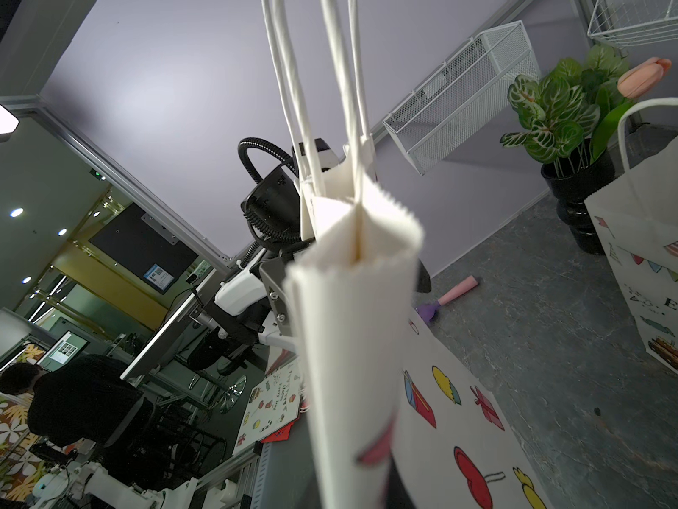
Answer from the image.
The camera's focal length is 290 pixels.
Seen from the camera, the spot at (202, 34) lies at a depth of 60 cm.
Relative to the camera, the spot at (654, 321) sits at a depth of 31 cm.
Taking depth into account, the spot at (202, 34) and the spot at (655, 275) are 81 cm apart.
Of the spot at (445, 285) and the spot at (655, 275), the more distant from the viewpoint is the spot at (445, 285).
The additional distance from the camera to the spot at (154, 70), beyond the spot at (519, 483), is 57 cm.
